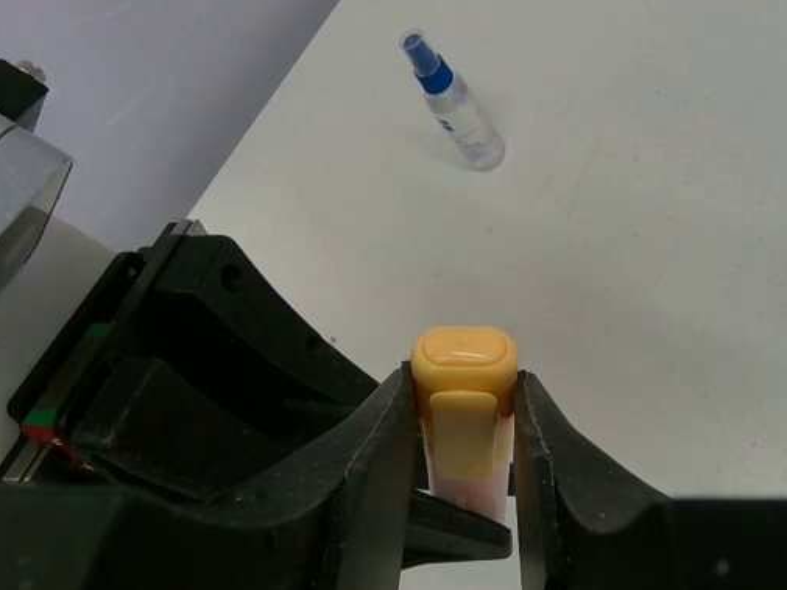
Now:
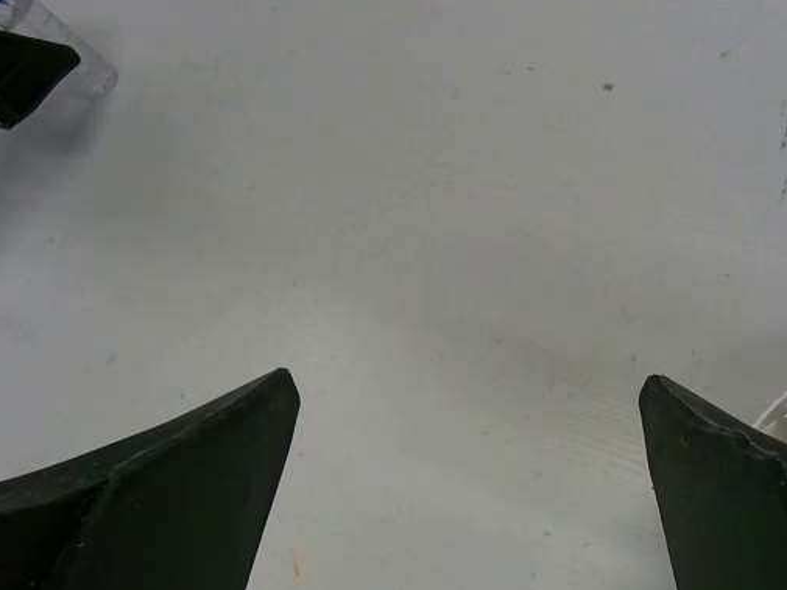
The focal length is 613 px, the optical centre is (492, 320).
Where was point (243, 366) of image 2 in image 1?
hidden
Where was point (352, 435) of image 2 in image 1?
out of view
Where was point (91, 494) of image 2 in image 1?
on the gripper
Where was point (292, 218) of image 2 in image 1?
[747, 364]
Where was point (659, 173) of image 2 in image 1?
out of view
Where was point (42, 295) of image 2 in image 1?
hidden
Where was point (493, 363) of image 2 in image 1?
out of view
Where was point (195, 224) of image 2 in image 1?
[622, 345]
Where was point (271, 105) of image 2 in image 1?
[711, 218]
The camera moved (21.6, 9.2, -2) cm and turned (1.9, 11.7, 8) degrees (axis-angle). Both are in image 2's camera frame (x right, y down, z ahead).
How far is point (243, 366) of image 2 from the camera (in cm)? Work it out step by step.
Match in image 1: hidden, so can't triangulate
Depth by eye: about 38.4 cm
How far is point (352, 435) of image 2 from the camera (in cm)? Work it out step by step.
Match in image 1: out of view, so can't triangulate
Depth by eye: about 35.2 cm
